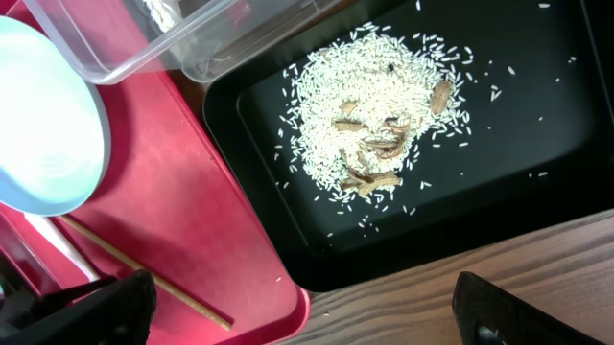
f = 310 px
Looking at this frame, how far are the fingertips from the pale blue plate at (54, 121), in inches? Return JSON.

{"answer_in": 12.7}

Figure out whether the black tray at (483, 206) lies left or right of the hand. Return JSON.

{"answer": "right"}

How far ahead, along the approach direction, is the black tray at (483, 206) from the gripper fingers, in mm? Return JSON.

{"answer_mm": 142}

